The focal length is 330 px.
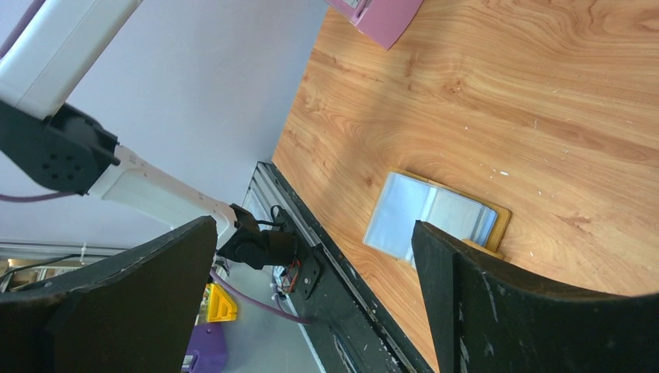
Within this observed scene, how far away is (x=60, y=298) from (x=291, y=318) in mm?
542

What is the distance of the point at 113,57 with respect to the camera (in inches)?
24.57

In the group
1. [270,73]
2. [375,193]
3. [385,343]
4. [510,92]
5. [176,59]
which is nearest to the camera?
[510,92]

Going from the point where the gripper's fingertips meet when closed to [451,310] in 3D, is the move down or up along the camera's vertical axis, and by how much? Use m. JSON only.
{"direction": "down", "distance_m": 0.020}

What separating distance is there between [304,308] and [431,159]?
33.3 cm

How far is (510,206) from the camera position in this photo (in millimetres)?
311

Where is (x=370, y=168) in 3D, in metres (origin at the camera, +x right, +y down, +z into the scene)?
(0.065, -0.024, 0.490)

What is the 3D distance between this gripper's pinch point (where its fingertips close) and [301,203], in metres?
0.494

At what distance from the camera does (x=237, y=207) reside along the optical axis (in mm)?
558

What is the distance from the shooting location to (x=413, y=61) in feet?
1.487

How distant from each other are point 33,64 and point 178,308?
340mm

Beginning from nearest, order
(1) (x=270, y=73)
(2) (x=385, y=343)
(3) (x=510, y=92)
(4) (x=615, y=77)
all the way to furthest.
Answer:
(4) (x=615, y=77) → (3) (x=510, y=92) → (2) (x=385, y=343) → (1) (x=270, y=73)

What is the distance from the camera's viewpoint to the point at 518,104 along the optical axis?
1.055 ft

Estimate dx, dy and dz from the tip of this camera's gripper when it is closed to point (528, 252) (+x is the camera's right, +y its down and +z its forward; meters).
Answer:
(0.184, 0.042, 0.143)

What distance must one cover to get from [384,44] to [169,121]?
0.487m

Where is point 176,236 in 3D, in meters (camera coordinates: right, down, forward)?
(-0.054, 0.019, 0.119)

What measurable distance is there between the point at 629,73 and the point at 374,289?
1.102 ft

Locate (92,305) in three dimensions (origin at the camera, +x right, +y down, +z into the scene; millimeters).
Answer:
(-50, 26, 70)

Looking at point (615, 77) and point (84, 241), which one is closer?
point (615, 77)

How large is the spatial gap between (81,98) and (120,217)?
27.9cm

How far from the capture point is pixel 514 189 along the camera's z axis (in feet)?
1.022

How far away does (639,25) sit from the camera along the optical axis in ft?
0.834

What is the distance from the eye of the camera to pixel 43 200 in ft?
2.252

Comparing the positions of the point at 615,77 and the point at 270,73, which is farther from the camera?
the point at 270,73

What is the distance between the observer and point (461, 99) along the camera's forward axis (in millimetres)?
377

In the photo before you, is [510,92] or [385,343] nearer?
[510,92]

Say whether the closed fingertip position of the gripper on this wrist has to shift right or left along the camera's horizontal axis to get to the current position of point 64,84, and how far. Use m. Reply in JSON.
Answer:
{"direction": "left", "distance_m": 0.255}
